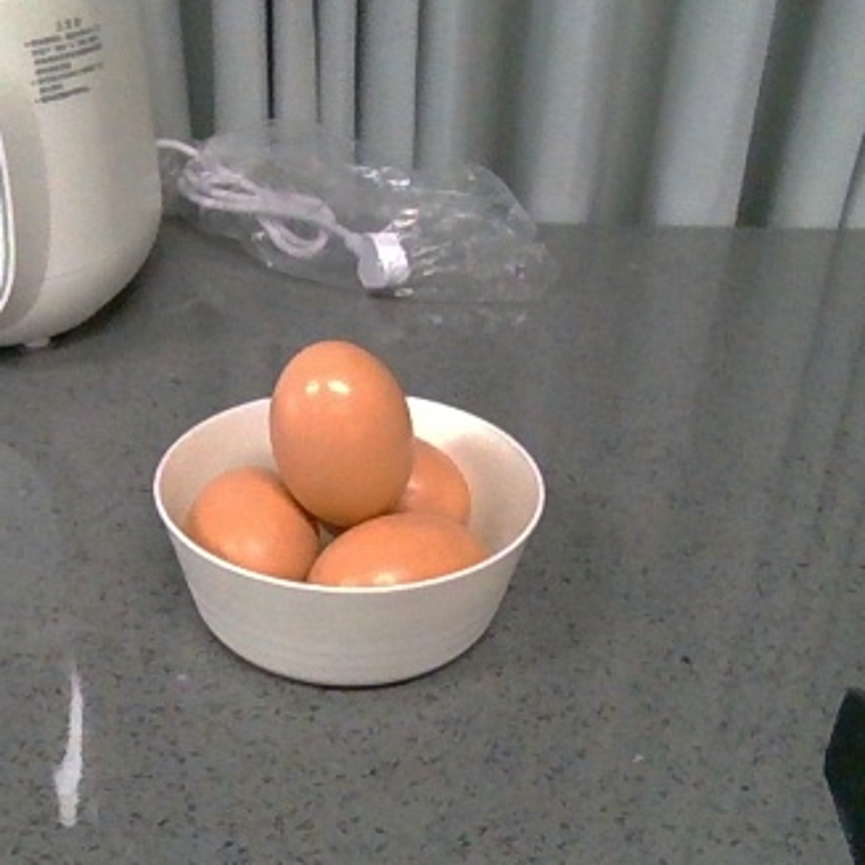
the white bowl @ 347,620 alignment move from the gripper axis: right 0.01 meters; down 0.10 meters
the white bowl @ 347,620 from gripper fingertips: 0.18 meters
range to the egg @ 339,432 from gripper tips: 0.20 meters
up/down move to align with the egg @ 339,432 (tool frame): down 0.07 meters
